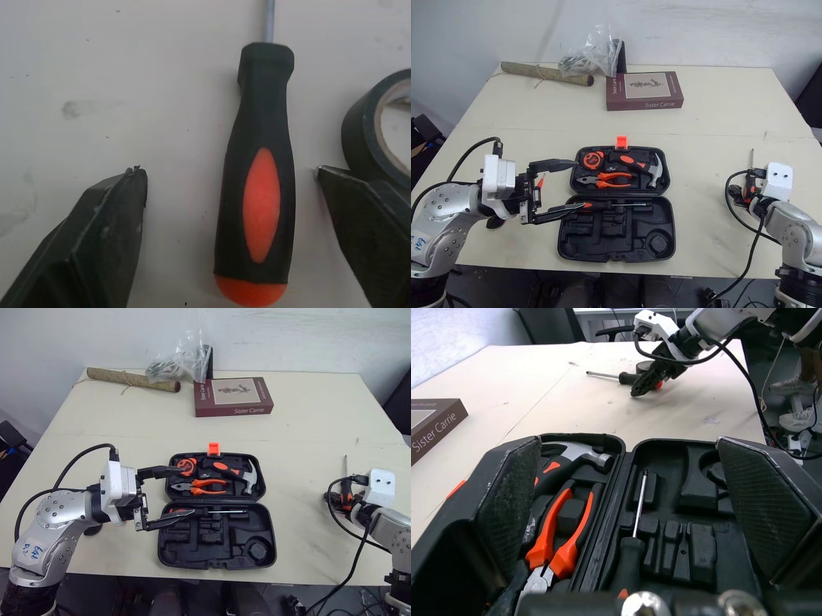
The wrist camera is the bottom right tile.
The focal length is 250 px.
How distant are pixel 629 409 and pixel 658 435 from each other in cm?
8.9

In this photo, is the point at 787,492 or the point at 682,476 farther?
the point at 682,476

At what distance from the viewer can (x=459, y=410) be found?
0.492 metres

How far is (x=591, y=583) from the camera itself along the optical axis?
0.631ft

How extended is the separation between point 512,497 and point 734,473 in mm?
73

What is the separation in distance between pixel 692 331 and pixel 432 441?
0.458 metres

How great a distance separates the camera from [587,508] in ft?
0.823

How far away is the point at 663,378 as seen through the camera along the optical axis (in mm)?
430

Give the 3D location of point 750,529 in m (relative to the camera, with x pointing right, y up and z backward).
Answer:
(0.041, -0.021, -0.078)

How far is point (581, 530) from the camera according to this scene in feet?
0.758

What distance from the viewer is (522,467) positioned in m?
0.078

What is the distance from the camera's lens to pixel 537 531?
240 millimetres

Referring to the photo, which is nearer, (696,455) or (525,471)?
(525,471)

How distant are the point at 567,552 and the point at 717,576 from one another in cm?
12.4

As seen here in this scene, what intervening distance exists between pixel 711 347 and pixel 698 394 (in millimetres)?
91

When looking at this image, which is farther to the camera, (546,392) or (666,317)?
(546,392)

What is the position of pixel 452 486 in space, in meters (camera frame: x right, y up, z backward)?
(-0.228, -0.034, -0.349)

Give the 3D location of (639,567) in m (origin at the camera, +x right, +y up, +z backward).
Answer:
(0.019, -0.087, -0.209)

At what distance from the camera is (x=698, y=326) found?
350 mm

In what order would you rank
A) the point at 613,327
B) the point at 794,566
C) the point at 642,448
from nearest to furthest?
the point at 794,566, the point at 642,448, the point at 613,327

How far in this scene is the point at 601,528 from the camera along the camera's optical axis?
9.08 inches

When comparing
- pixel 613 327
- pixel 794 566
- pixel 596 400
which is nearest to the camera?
pixel 794 566

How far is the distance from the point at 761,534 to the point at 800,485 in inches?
0.75
